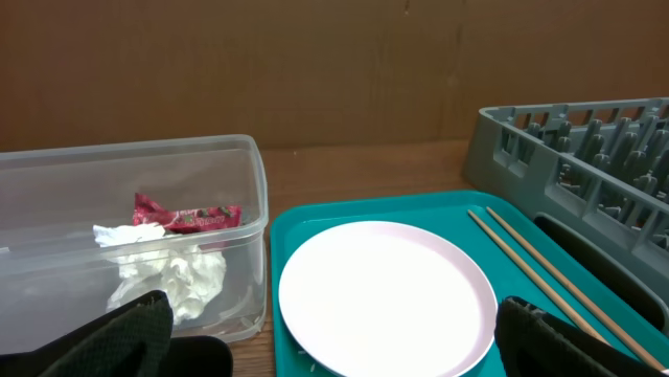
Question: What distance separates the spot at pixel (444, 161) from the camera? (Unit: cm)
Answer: 57.4 cm

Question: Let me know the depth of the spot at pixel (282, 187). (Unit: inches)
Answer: 19.4 in

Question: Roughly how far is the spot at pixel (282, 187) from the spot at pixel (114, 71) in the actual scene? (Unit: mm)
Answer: 318 mm

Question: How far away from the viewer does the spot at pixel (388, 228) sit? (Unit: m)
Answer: 0.370 m

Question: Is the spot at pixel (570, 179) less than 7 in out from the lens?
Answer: No

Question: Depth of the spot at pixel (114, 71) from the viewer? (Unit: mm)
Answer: 515 mm

